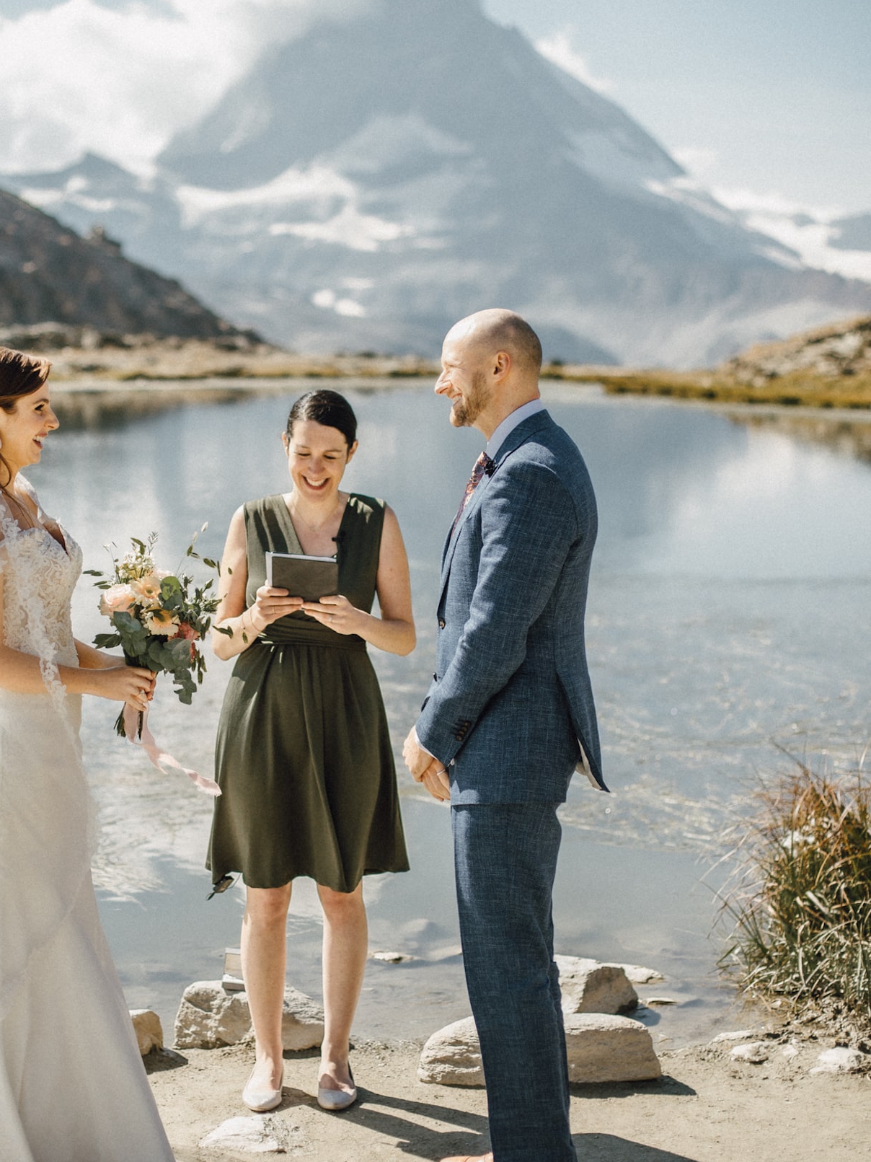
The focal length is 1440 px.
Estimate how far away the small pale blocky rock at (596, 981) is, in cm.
507.4
